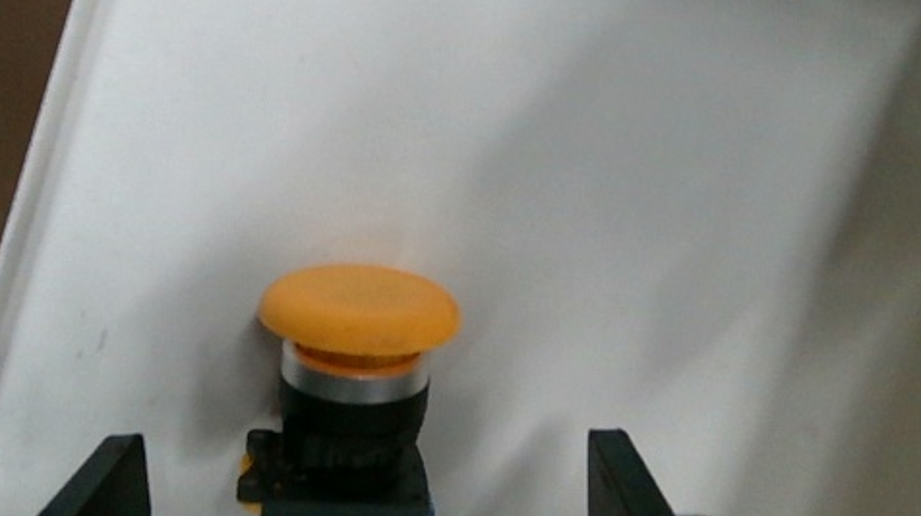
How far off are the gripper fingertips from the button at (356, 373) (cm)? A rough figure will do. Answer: 4cm
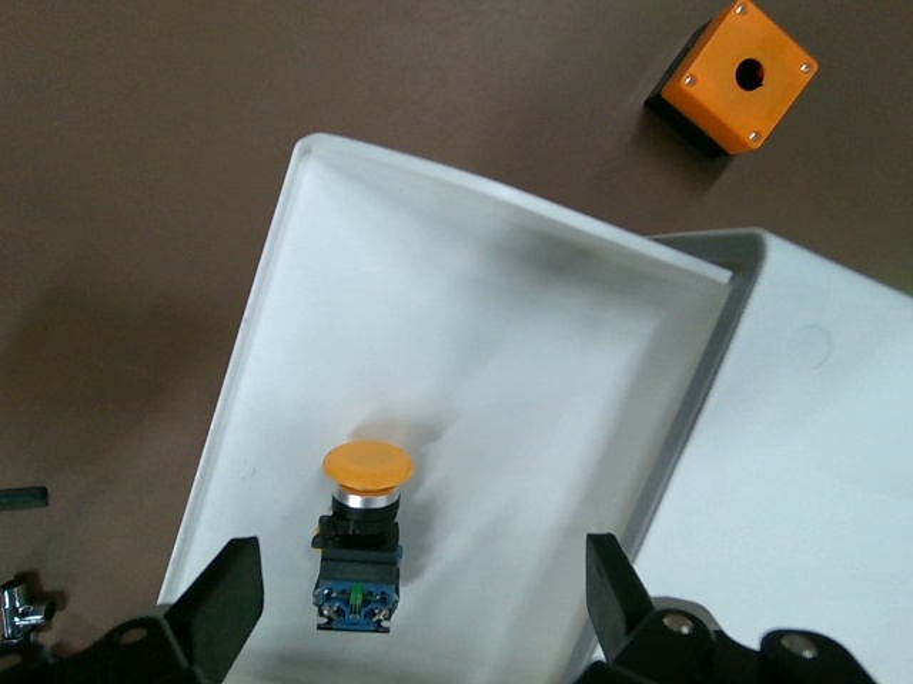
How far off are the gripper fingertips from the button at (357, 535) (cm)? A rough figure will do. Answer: 7cm
